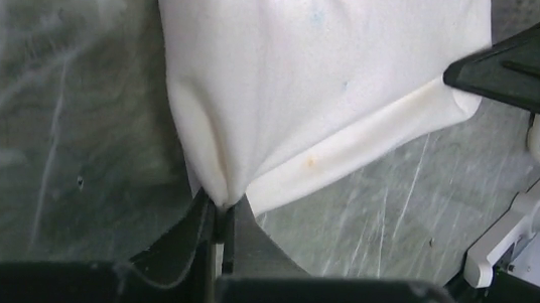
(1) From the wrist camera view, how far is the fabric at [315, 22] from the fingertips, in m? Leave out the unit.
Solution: 0.076
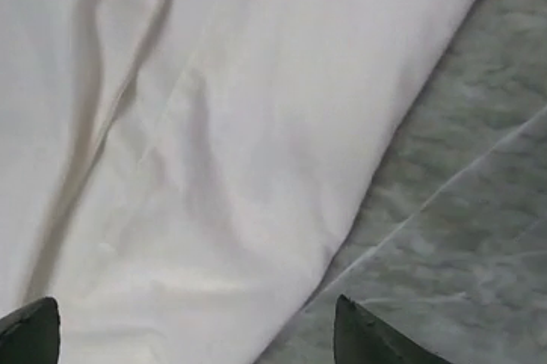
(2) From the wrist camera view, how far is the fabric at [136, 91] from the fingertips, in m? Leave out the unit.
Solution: 0.138
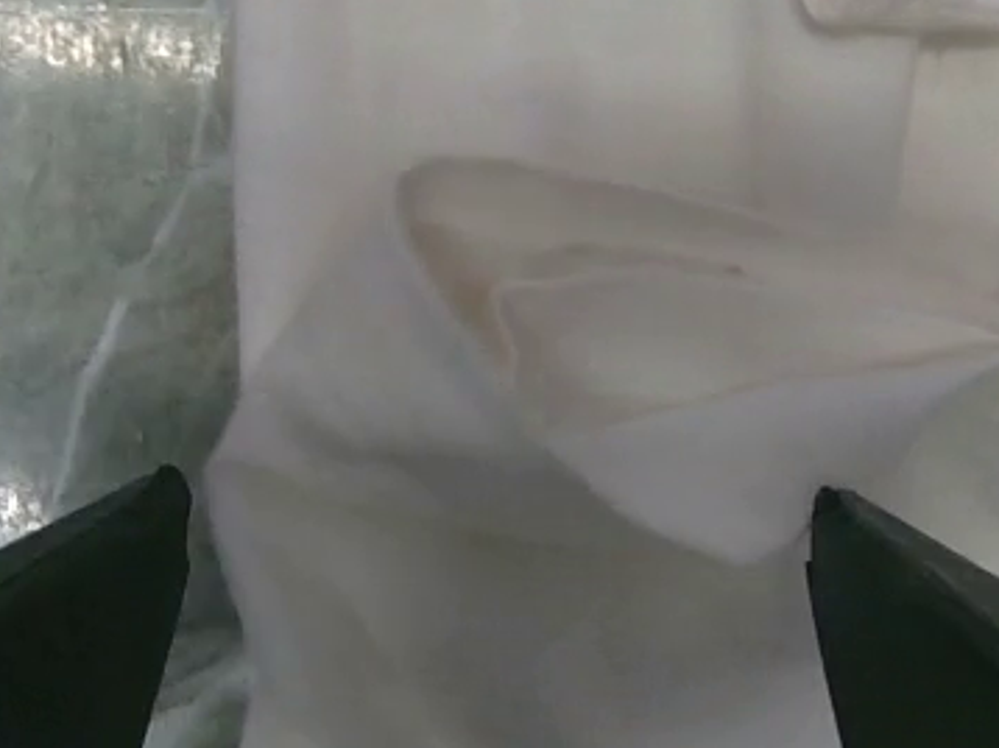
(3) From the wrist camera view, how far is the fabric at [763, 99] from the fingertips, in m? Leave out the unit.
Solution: 0.083
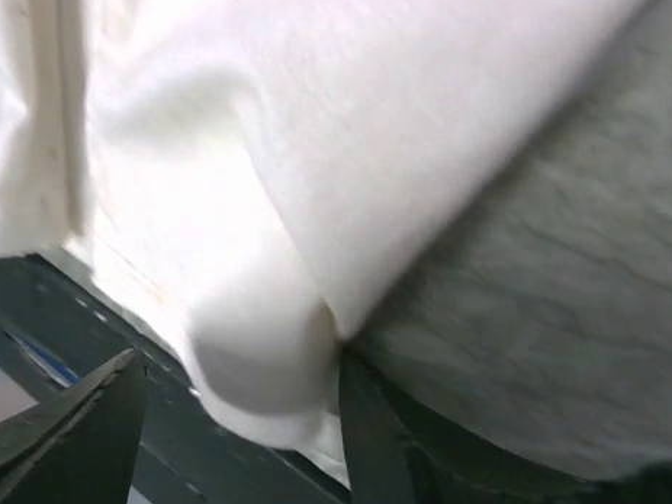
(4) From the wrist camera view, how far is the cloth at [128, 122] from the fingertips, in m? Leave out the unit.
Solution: 0.067
